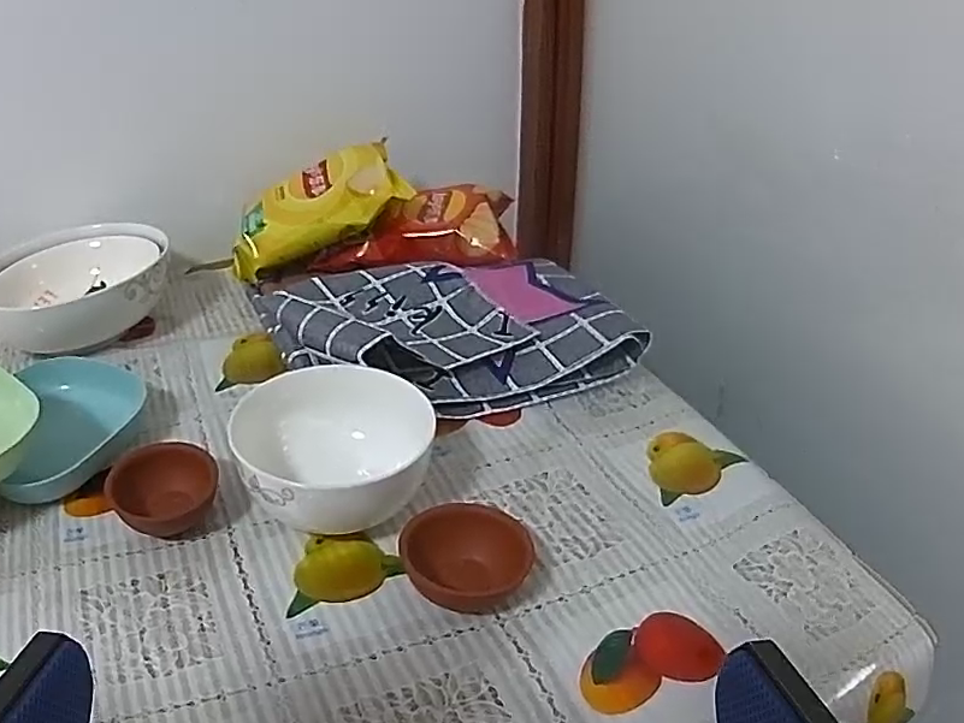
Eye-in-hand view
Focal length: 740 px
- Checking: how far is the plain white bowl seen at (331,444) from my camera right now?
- about 475mm
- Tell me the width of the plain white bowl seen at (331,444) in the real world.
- about 117mm
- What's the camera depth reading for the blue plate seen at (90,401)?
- about 535mm
